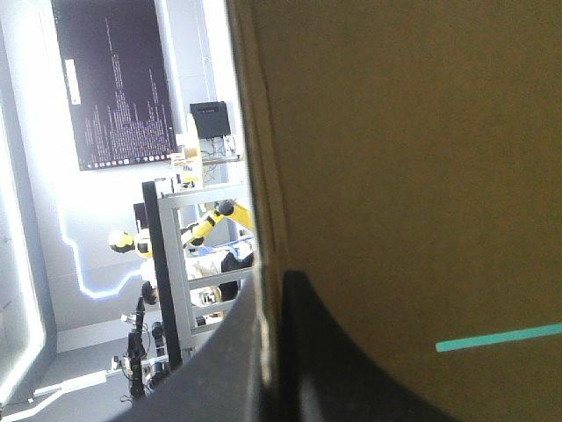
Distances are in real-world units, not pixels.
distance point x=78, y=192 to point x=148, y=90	1.3 metres
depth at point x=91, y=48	4.5 metres
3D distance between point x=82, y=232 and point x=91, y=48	1.9 metres
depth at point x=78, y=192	4.6 metres
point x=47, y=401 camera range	2.3 metres
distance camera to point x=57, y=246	4.6 metres
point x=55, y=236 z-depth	4.6 metres
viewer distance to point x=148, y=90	4.6 metres
